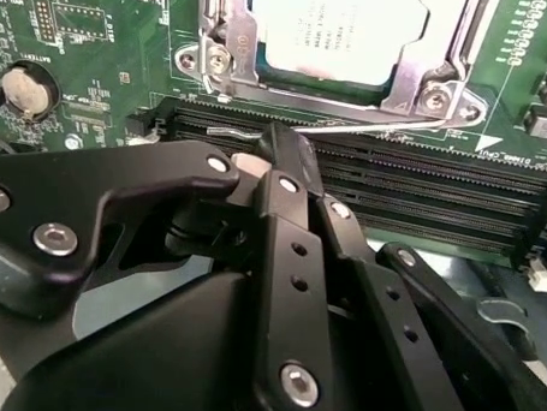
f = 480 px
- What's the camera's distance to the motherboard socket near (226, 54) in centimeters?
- It's 15.2 cm away.
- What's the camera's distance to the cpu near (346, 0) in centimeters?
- It's 13.2 cm away.
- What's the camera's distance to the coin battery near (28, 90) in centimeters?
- It's 17.9 cm away.
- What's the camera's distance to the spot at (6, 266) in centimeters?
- It's 6.6 cm away.
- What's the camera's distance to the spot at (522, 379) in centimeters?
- It's 9.9 cm away.
